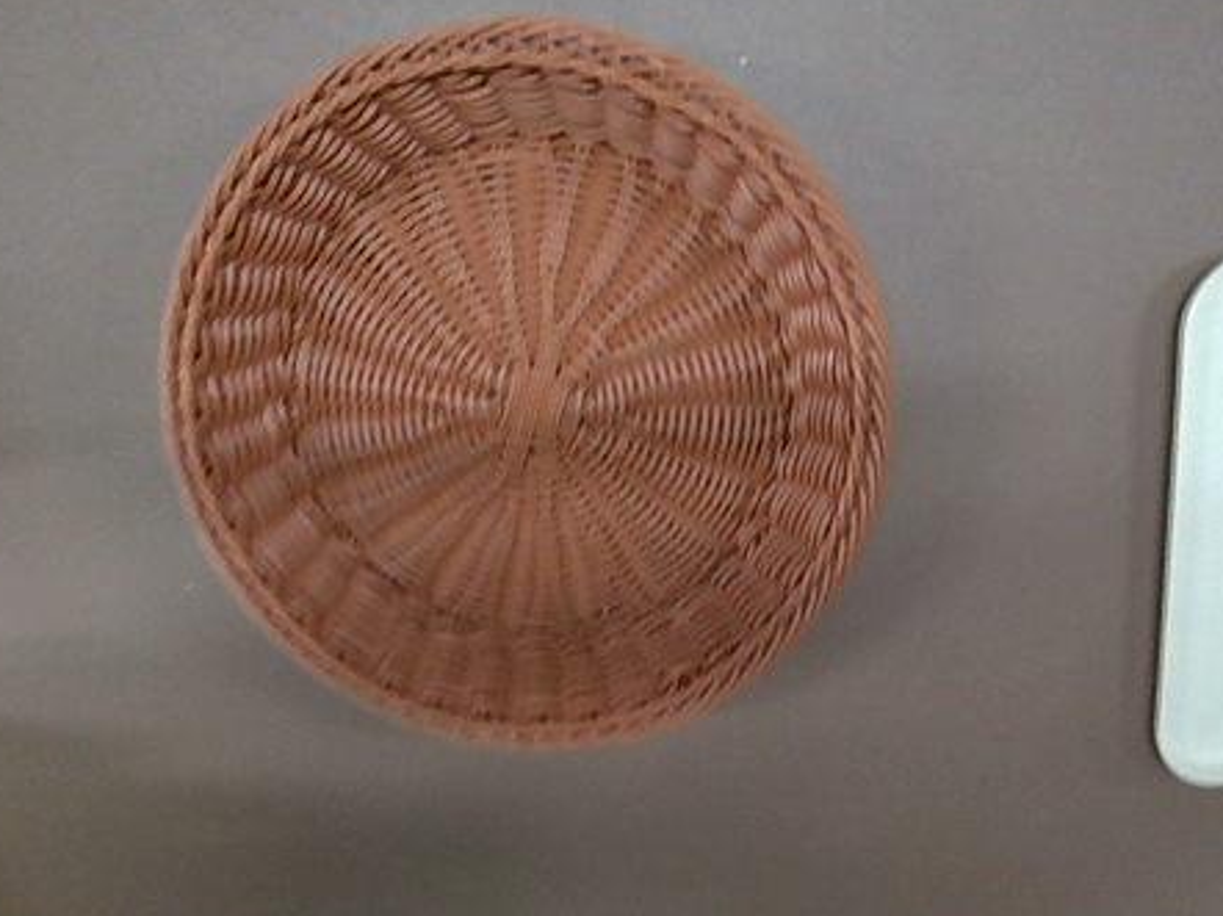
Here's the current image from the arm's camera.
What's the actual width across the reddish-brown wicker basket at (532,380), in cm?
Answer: 29
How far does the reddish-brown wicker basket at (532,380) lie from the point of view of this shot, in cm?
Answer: 47
